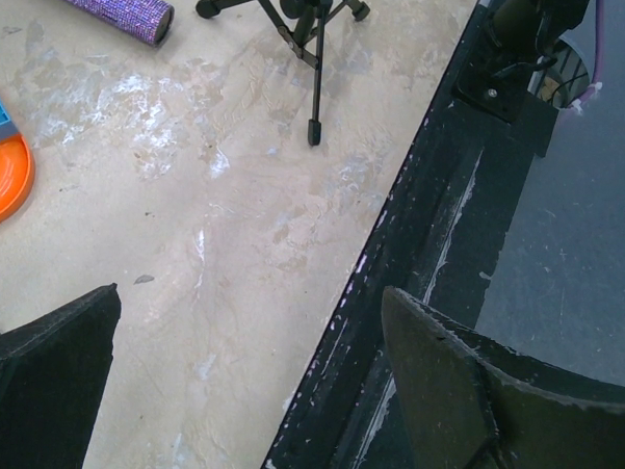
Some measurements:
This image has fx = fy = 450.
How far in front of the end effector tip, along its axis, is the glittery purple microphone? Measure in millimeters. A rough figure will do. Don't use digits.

Two hundred eighty-eight millimetres

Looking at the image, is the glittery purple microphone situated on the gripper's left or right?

Left

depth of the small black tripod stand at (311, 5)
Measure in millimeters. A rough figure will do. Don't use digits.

Three hundred forty-nine millimetres

